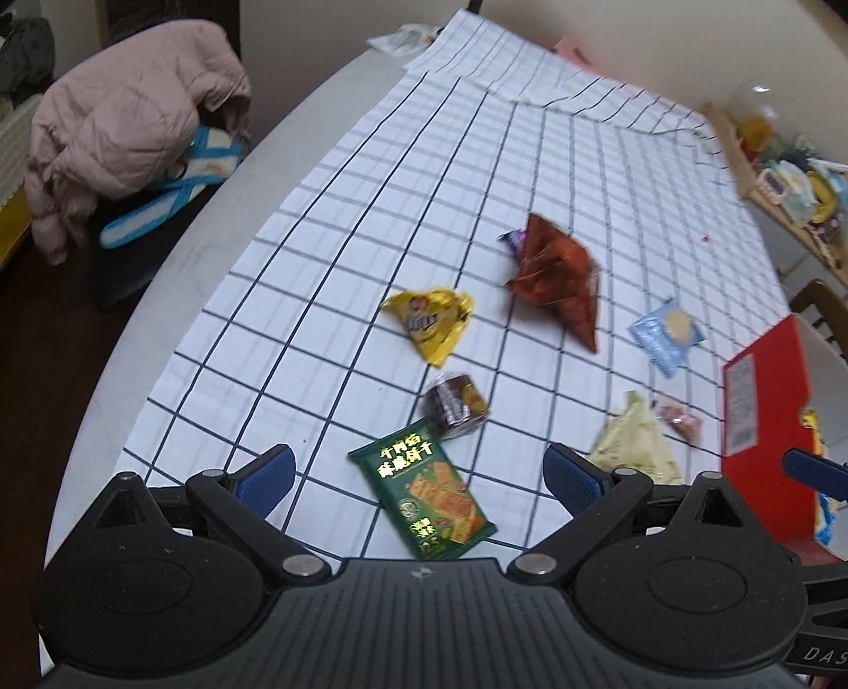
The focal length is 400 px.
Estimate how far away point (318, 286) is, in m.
0.289
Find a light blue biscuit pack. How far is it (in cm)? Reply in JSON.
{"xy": [666, 333], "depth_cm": 32.2}
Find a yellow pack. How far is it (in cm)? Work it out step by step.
Location: (432, 320)
Opposite edges: (408, 337), (462, 291)
Span in pixels = √((462 − 408)² + (337 − 291)²) = 71 px
Physical span ≈ 4.8 cm
Depth = focal length × physical span / span in pixels = 400 × 4.8 / 71 = 27.0 cm
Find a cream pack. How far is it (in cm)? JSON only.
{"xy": [633, 442], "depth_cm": 23.4}
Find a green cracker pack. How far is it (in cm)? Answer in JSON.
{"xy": [424, 489], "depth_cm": 22.1}
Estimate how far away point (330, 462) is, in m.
0.230
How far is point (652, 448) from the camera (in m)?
0.230
